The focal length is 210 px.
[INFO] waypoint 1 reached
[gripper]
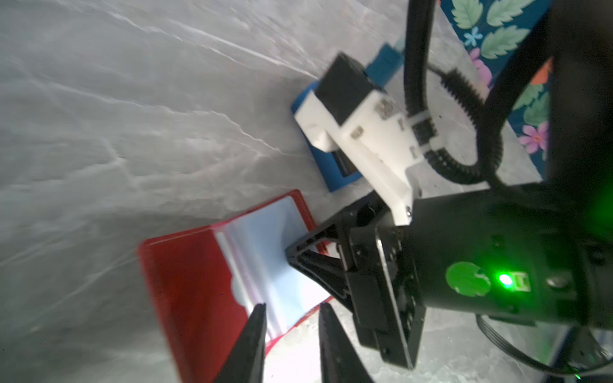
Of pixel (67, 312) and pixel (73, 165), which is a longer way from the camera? Pixel (73, 165).
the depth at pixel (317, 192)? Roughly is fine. 23cm.
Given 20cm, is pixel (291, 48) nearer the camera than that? No.
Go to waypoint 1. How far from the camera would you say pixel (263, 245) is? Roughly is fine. 19cm.
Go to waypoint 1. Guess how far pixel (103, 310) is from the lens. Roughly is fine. 15cm.
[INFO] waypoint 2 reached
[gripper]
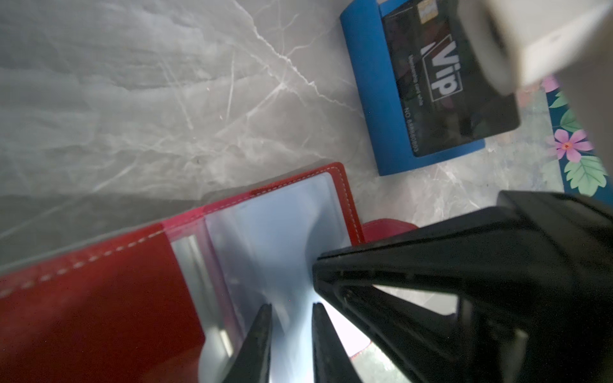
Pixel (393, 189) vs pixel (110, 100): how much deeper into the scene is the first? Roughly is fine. 8cm.
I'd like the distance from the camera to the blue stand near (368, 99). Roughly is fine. 14cm.
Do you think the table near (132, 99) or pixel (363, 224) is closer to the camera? The table near (132, 99).
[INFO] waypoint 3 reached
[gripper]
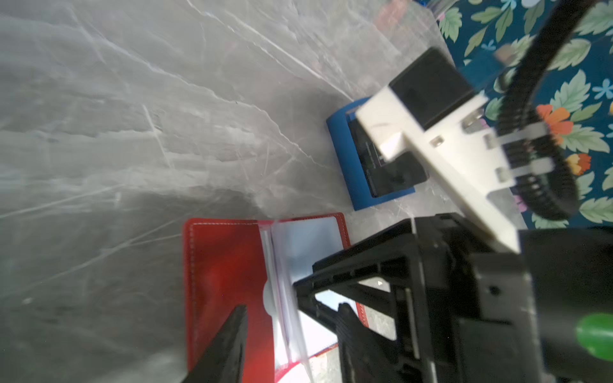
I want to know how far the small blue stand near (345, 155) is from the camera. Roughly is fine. 24cm.
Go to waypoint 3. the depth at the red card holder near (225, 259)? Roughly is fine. 16cm.
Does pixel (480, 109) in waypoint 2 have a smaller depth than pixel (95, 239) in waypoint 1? Yes.
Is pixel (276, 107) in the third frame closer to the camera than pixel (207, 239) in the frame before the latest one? No.
